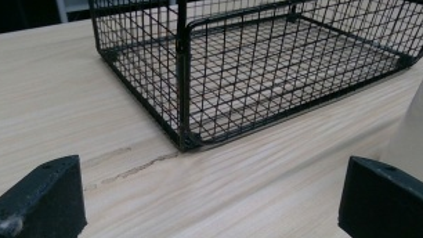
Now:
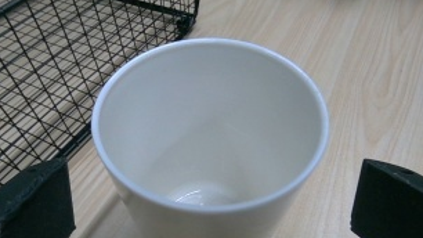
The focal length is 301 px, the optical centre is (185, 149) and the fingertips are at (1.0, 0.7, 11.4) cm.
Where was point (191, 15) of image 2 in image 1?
[412, 57]
